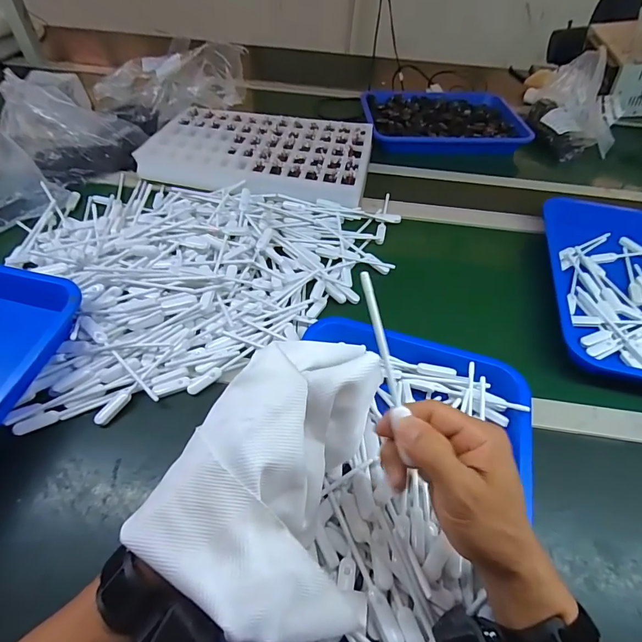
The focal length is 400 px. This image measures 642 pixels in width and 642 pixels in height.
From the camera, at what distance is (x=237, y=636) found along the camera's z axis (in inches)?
9.83

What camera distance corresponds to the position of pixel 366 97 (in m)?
0.980

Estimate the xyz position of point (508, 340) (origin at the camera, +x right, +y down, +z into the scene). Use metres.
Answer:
(0.271, 0.028, 0.574)

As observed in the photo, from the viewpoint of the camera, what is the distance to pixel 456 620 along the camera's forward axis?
0.922 ft

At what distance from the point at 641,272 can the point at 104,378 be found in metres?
0.798

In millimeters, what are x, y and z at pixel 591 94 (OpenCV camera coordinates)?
(611, -512, 896)

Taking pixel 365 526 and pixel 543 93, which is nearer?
pixel 365 526

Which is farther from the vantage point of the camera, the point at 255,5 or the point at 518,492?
the point at 255,5

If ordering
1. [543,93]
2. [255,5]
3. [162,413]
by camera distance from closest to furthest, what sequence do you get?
[162,413] → [543,93] → [255,5]

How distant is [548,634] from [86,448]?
1.475 feet

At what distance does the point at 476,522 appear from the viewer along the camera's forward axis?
253 millimetres

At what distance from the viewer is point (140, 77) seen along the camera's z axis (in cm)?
90.4

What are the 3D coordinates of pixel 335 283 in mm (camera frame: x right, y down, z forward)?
(21, -55, 591)

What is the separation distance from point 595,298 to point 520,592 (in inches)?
18.82

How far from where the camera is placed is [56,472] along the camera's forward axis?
1.380 ft

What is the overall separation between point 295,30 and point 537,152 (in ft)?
5.571

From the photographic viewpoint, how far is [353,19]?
1.897 metres

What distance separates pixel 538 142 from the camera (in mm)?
911

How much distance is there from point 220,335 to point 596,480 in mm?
468

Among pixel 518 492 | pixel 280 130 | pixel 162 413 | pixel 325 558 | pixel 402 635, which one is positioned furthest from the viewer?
pixel 280 130

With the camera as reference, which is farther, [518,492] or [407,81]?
[407,81]

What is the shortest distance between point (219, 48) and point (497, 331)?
2.635 ft

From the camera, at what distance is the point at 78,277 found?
1.701 ft
